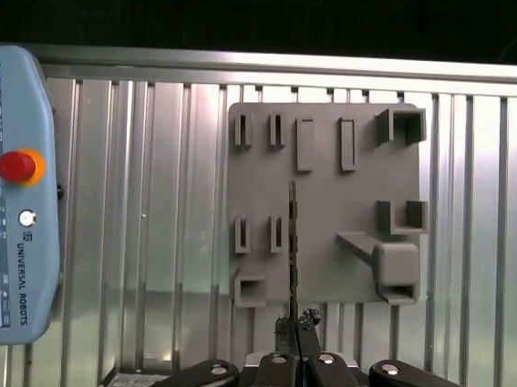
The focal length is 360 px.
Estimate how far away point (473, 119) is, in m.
0.407
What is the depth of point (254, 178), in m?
0.390
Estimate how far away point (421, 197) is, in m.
0.402
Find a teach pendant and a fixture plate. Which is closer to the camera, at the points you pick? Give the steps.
Teach pendant: pixel (13, 233), depth ≈ 34.8 cm
Fixture plate: pixel (346, 209), depth ≈ 39.2 cm
Compare the depths: 34.8 < 39.2
Answer: teach pendant
